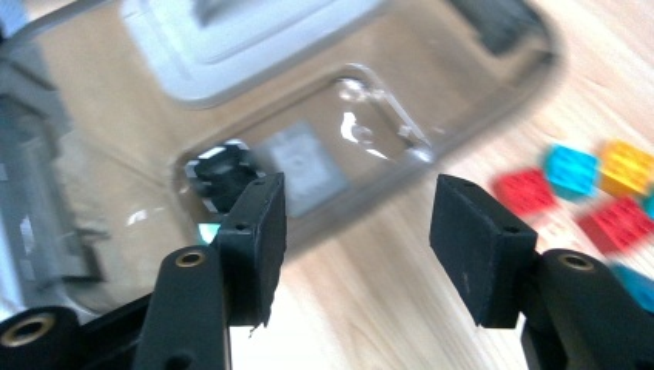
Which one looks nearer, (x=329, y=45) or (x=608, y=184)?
(x=608, y=184)

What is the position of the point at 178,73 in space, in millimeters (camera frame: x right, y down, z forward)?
(-133, -100, 299)

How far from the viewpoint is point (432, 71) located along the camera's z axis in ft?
0.967

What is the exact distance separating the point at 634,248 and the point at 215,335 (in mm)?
303

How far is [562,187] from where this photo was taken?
239 mm

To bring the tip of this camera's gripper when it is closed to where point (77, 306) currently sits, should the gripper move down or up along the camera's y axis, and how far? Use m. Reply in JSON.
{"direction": "down", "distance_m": 0.037}

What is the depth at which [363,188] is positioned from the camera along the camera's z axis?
0.262 meters

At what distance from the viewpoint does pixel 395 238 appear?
24.9cm

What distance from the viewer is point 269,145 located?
0.902 feet

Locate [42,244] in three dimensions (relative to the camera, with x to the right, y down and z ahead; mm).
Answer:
(-121, 26, 142)

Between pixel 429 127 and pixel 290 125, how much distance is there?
115 millimetres

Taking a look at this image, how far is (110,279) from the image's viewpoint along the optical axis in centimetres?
14.5

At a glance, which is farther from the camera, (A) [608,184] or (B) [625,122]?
(B) [625,122]

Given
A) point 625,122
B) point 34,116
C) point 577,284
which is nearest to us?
point 577,284

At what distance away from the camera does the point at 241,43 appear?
306 millimetres

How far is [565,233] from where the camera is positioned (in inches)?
9.61

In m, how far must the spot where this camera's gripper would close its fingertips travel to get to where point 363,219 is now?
0.145

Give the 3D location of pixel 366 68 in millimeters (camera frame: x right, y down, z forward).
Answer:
(35, -103, 297)

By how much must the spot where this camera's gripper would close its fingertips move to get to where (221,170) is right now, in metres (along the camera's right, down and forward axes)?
(-0.078, -0.016, 0.108)

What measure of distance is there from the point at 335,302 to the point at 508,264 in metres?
0.178

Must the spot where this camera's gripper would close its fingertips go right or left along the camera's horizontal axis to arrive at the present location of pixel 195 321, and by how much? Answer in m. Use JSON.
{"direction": "left", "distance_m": 0.030}

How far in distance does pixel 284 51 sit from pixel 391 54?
96 millimetres

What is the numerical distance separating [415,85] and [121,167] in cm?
25.9

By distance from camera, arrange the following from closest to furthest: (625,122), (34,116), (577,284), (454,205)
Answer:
(577,284) → (454,205) → (34,116) → (625,122)

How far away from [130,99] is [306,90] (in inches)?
6.24

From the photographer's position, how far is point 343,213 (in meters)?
0.256

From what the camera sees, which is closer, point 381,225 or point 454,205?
point 454,205
